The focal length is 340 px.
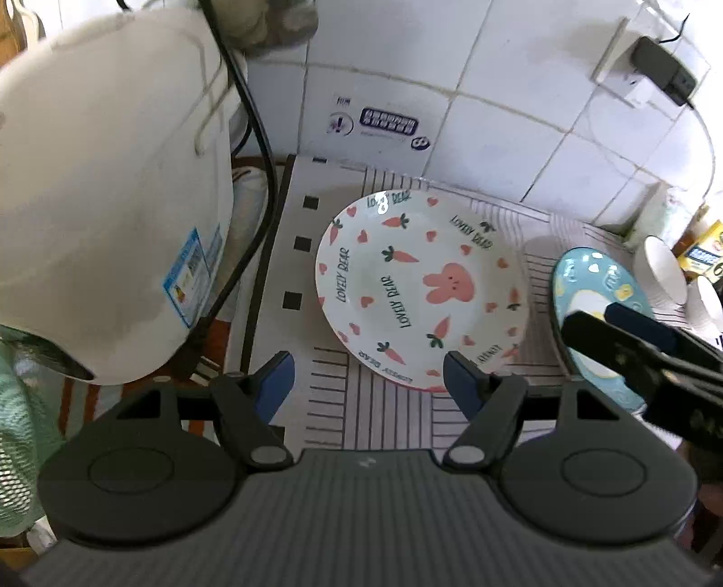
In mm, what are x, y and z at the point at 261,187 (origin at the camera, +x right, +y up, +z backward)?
(-111, 102, -337)

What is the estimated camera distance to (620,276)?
1.120ft

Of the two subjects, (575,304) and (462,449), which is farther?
(575,304)

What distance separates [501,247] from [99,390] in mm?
400

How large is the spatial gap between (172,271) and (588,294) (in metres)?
0.406

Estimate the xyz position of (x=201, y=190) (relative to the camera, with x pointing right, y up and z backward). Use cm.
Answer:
(-9.5, 5.4, -17.4)

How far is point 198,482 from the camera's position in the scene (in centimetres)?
4.9

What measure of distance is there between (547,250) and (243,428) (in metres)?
0.411

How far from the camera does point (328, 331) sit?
0.279 meters

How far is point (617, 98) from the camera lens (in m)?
0.253

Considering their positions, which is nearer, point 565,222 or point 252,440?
point 252,440

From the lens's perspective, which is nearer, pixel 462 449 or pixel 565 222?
pixel 462 449

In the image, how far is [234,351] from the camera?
25.3 centimetres

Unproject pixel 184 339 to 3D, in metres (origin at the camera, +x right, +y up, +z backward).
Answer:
(-0.131, -0.040, -0.219)

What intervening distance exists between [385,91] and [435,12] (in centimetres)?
9.8

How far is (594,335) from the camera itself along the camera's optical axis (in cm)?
15.8

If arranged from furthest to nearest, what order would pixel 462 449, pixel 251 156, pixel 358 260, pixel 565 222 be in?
1. pixel 565 222
2. pixel 251 156
3. pixel 358 260
4. pixel 462 449

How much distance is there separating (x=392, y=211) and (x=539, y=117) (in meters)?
0.199

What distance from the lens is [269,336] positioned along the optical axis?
0.872 feet

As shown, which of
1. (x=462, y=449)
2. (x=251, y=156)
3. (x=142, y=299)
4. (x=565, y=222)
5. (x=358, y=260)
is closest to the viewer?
(x=462, y=449)

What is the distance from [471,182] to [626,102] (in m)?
0.229

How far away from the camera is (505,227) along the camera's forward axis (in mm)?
383

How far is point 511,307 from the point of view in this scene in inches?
11.89
